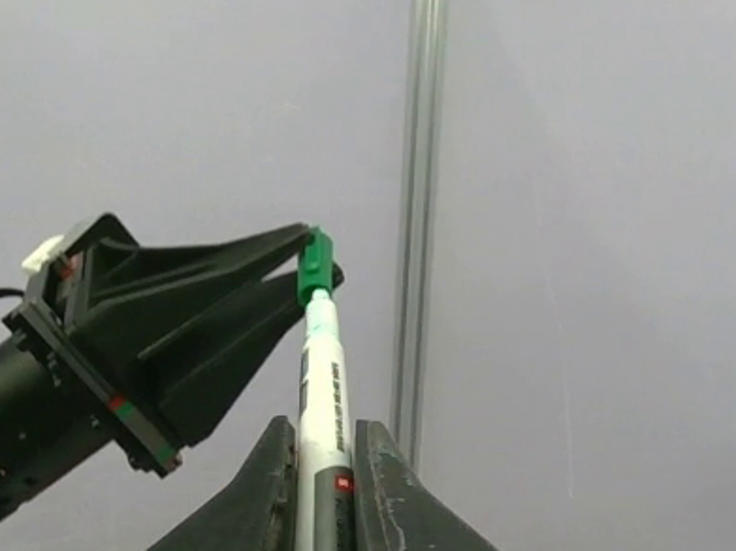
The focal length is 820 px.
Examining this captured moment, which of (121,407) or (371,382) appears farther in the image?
(371,382)

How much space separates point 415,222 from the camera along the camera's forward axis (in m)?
1.005

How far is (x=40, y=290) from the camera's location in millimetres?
306

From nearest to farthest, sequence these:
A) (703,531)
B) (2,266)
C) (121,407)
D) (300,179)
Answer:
(121,407), (2,266), (703,531), (300,179)

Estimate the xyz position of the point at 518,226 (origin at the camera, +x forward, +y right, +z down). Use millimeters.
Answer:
(914, 165, -52)

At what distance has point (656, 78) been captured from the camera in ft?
2.633

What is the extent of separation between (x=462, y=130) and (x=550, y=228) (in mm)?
165

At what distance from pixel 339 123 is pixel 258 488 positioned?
855 millimetres

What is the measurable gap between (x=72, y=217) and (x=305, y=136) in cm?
28.4

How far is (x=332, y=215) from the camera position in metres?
0.935

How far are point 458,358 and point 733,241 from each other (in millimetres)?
344

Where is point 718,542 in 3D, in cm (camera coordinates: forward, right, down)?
(76.0, 33.0, 25.2)

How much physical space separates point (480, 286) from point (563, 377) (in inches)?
5.74

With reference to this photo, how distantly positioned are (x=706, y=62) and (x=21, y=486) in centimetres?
69.9

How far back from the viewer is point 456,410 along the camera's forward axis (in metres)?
0.983

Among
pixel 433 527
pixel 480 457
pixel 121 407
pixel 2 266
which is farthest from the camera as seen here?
pixel 480 457

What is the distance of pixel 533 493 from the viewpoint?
908 millimetres

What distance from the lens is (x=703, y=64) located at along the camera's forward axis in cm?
77.1

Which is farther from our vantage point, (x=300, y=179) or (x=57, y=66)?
(x=300, y=179)

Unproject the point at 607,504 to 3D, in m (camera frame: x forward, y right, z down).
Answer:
(0.842, 0.249, 0.240)

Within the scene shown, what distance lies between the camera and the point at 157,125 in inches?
30.68

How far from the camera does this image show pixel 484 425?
95.5cm

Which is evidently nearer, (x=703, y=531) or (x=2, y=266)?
(x=2, y=266)
